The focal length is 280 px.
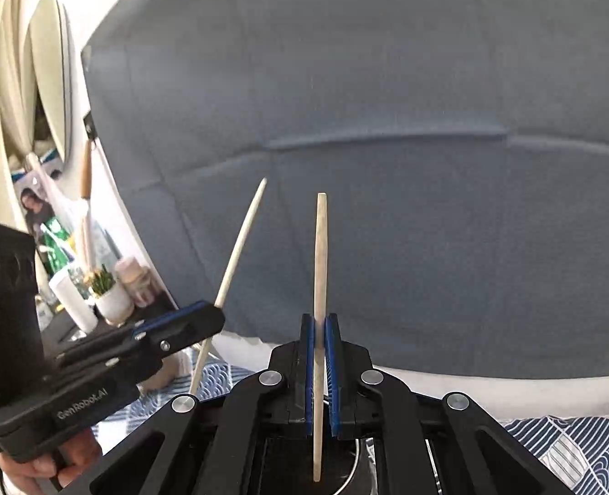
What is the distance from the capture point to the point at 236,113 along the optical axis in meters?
0.245

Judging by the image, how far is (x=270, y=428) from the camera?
67 mm

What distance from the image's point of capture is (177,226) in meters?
0.396

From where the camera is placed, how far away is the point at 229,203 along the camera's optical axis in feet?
1.034

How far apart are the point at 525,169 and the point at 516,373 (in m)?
0.268

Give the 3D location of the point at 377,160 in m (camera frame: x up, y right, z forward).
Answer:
(0.070, 0.058, 0.212)

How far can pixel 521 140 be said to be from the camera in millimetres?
147

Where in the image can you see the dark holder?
[346,479]

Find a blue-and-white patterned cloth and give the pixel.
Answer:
[596,452]

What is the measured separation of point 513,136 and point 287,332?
1.243ft

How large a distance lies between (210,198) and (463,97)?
28.7 cm

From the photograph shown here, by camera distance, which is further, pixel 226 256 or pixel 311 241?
pixel 226 256

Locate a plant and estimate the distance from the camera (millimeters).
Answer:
(111, 297), 471 millimeters

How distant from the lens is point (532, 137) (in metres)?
0.141

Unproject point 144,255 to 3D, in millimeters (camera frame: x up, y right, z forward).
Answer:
(-16, -337, 524)

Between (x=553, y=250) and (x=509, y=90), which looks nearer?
(x=509, y=90)

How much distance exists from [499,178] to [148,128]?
40.1 cm

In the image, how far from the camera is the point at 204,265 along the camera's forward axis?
0.414m

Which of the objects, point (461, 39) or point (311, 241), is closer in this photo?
point (461, 39)

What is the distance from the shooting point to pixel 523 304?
21.0 cm
